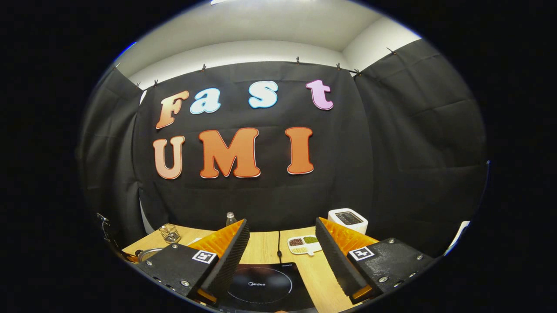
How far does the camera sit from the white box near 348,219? 44.0 centimetres
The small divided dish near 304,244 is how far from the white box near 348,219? 23.7 centimetres
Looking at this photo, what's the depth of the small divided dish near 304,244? 50.8 centimetres
